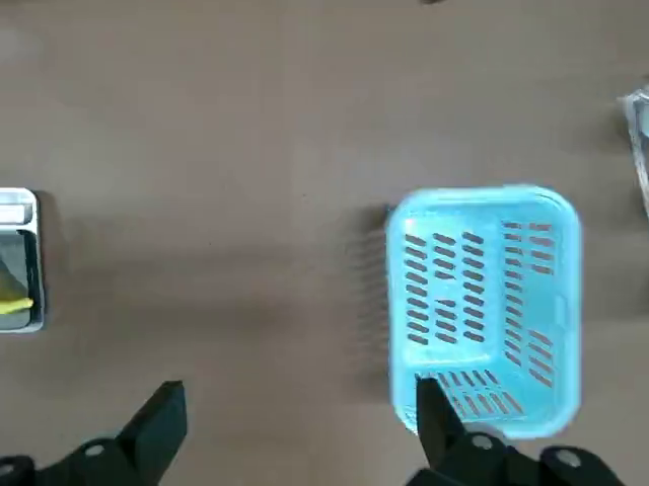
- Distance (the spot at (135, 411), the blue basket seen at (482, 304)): 21 inches.
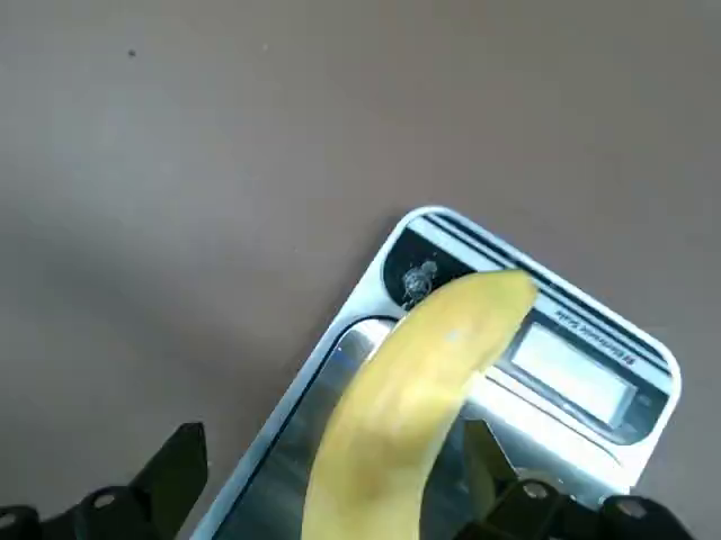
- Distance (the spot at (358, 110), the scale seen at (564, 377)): 6 inches.
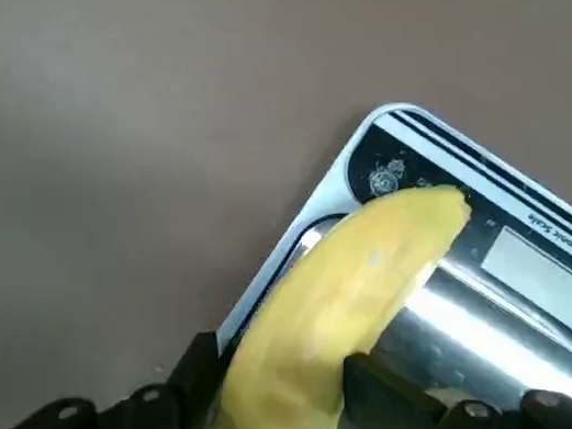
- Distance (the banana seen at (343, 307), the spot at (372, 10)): 6 inches.
